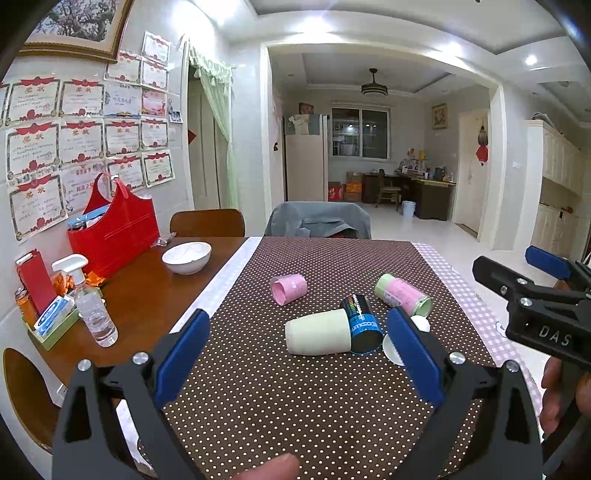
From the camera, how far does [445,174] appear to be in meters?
3.515

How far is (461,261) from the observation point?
215.0 centimetres

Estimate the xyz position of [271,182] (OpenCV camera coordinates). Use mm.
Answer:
(-296, -753, 2546)

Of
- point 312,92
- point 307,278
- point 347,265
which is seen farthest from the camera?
point 312,92

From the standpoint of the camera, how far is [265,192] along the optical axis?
2.482 metres

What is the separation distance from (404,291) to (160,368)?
18.60 inches

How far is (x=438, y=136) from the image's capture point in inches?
145.03

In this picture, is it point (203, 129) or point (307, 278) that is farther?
point (203, 129)

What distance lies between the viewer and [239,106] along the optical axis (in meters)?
2.107

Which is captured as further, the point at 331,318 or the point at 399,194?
the point at 399,194

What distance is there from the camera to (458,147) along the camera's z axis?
3050 millimetres

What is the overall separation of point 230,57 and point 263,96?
26.57 inches

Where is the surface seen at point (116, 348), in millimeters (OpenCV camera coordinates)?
(-393, 220, 341)

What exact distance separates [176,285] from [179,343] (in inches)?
23.49

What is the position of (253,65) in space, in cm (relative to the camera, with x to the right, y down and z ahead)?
(-48.5, -205.6, 192.4)

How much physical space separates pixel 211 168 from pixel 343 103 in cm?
377.4

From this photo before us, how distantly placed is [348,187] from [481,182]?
2891mm

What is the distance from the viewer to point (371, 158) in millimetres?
4826

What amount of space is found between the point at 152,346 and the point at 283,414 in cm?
30.1

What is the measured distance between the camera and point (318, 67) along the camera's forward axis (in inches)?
120.61

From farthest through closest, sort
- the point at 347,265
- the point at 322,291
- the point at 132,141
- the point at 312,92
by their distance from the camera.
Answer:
the point at 312,92 → the point at 132,141 → the point at 347,265 → the point at 322,291

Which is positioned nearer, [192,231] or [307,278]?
[307,278]

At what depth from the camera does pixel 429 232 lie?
10.108ft
